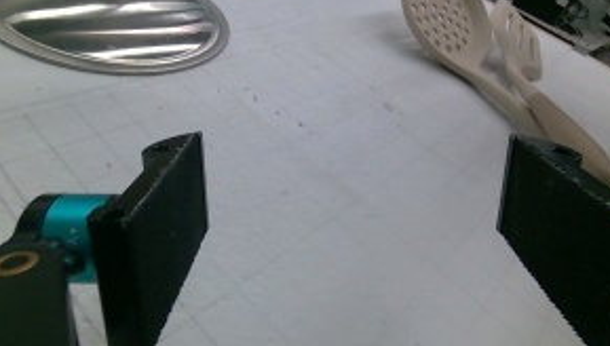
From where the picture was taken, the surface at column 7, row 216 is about 16.2 cm away.
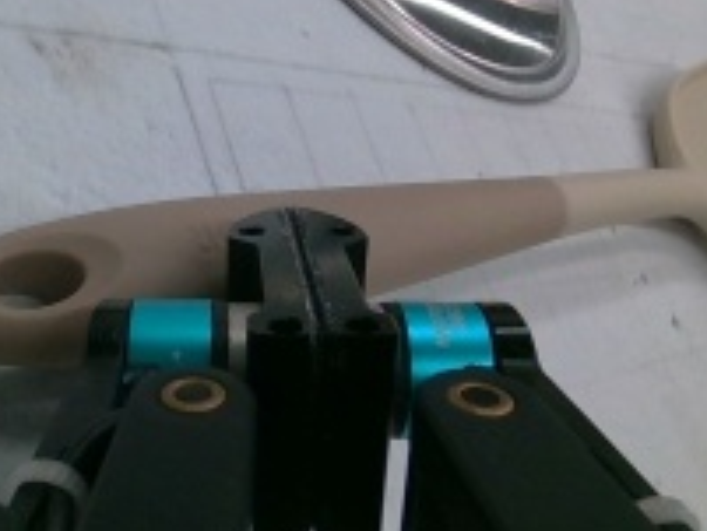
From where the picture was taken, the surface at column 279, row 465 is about 7.6 cm away.
